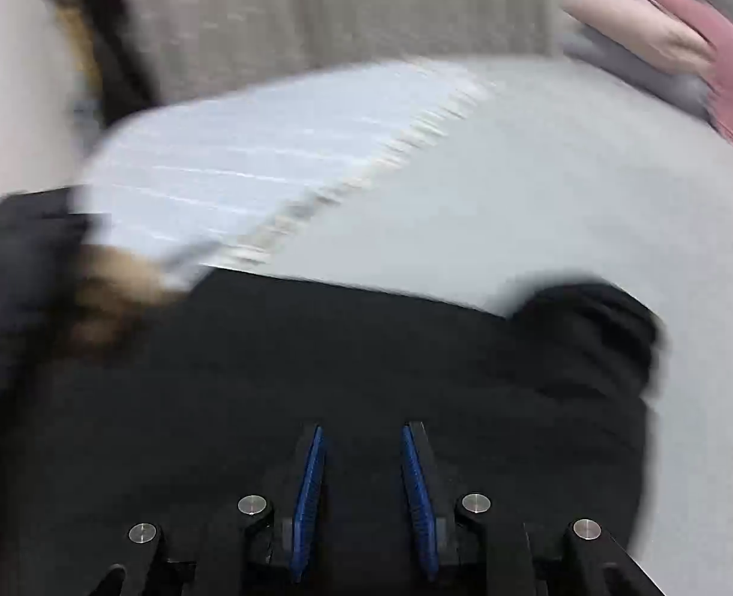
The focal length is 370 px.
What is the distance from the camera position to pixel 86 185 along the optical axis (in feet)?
2.099

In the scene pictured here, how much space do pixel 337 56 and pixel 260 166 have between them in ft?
4.593

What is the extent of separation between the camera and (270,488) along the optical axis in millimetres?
81

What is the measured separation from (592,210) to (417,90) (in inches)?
18.20

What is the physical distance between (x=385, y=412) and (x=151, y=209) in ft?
1.580

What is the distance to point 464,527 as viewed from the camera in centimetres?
6.9

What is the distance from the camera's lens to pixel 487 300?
10.90 inches

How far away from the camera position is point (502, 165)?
1.363ft

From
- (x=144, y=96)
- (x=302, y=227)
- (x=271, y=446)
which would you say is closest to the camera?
(x=271, y=446)

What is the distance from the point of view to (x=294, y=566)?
5.9 centimetres

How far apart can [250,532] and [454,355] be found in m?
0.150

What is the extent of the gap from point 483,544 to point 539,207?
362 mm

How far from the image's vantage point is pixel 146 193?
51.3 centimetres

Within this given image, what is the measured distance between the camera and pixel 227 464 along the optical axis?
14.1 centimetres

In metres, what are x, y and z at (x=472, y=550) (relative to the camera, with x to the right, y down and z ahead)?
(0.023, 0.053, 0.062)

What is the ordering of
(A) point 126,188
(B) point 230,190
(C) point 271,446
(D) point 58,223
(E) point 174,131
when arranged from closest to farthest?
(C) point 271,446 → (D) point 58,223 → (B) point 230,190 → (A) point 126,188 → (E) point 174,131

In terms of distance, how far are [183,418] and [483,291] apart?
0.753 ft

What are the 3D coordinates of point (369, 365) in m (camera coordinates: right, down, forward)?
(0.002, 0.035, 0.189)

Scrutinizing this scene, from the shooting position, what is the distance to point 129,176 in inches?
23.34

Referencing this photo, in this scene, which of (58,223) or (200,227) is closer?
(58,223)

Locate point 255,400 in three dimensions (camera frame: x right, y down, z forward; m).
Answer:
(-0.053, 0.048, 0.167)

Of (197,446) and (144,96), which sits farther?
(144,96)

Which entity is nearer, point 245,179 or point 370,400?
point 370,400
